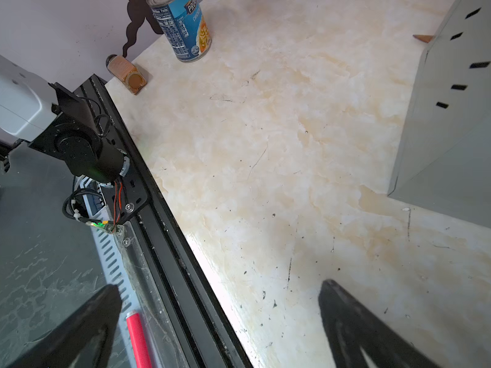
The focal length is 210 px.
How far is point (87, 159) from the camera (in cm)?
28.8
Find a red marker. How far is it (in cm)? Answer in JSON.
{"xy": [138, 338], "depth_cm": 25.5}
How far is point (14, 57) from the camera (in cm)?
44.7
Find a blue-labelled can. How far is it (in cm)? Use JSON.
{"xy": [189, 28], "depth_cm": 38.5}
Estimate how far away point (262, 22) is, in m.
0.414
